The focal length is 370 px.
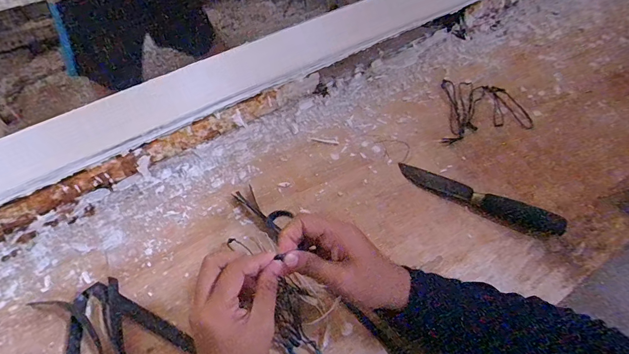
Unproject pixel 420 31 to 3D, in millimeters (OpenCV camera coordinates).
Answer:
(206, -283, 717)

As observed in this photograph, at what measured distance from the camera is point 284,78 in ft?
1.892

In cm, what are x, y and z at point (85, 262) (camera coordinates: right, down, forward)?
(-28.1, 10.6, 45.5)

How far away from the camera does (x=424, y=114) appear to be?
0.605 metres

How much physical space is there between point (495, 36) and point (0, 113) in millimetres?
2016

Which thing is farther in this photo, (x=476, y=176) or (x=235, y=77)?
(x=235, y=77)

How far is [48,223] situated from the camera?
19.22 inches

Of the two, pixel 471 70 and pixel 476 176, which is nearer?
pixel 476 176

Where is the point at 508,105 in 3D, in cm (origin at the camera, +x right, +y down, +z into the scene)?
(31.6, -11.7, 60.4)

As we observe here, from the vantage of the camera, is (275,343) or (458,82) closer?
(275,343)

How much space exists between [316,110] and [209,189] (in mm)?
220

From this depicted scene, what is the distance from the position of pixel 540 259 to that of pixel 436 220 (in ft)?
0.411

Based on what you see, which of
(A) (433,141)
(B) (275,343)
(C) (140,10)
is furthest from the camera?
(C) (140,10)

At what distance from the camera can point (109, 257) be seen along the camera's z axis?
1.505ft

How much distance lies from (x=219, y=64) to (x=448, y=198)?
17.79 inches

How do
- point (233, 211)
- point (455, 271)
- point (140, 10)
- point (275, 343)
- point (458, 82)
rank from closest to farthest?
point (275, 343), point (455, 271), point (233, 211), point (458, 82), point (140, 10)

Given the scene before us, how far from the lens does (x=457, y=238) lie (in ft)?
1.526

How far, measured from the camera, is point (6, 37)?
5.873ft

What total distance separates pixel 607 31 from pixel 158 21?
3.643 feet

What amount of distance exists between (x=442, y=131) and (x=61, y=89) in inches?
76.86

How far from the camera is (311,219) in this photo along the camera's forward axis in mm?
322

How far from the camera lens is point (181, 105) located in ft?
2.111

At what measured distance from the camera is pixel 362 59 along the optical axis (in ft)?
2.238
